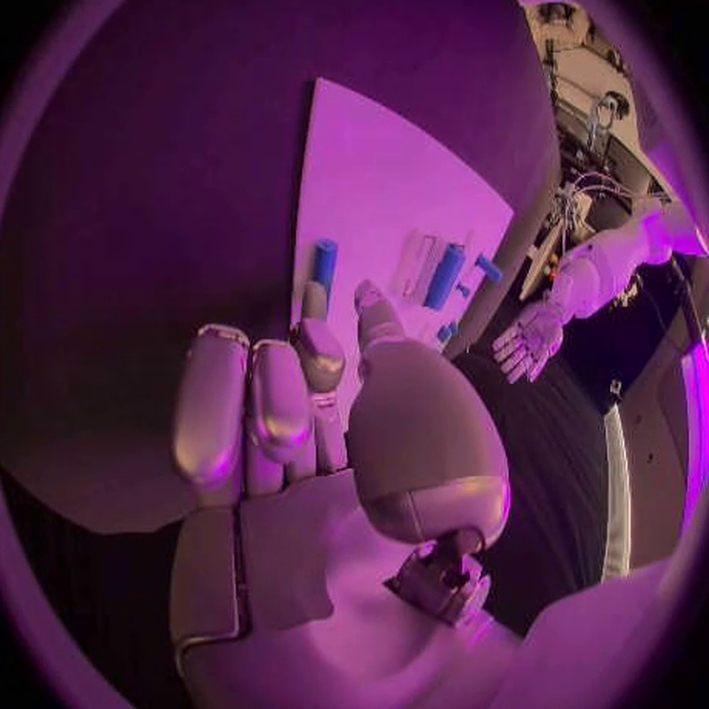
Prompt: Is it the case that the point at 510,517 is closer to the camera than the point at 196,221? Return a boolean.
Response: false

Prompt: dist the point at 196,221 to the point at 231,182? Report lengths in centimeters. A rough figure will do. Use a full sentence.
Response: The point at 231,182 lies at a distance from the point at 196,221 of about 2 cm.

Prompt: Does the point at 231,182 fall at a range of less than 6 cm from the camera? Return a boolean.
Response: false

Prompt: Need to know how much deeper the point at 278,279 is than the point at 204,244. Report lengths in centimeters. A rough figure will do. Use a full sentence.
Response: Relative to the camera, the point at 278,279 is deeper than the point at 204,244 by 4 cm.

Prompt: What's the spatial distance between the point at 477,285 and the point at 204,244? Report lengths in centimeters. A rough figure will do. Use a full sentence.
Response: distance from the point at 477,285 to the point at 204,244 is roughly 44 cm

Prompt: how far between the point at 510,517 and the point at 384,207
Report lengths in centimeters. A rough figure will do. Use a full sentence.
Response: distance from the point at 510,517 to the point at 384,207 is roughly 117 cm

